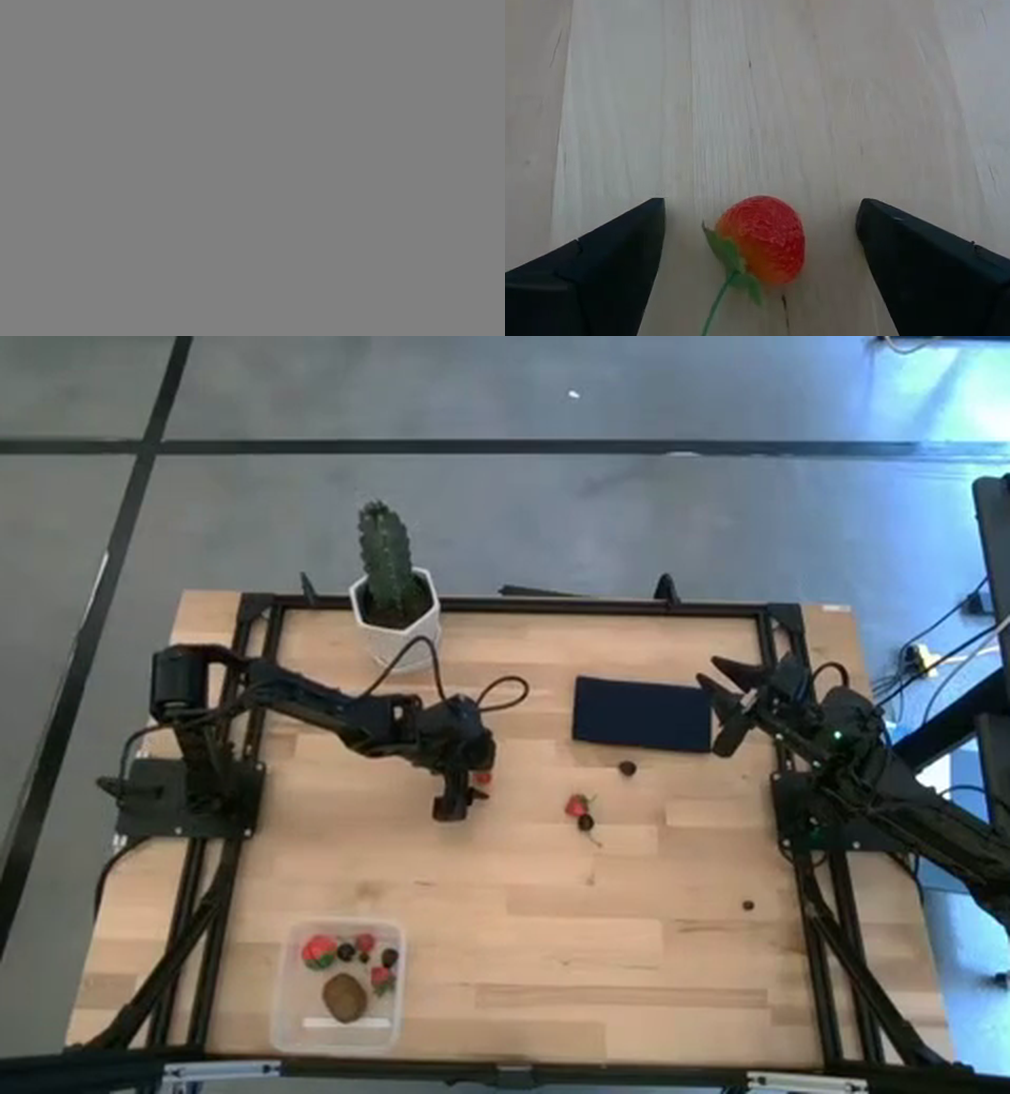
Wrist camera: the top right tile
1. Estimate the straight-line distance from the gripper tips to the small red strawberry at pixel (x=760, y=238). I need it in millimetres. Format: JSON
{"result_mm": 17}
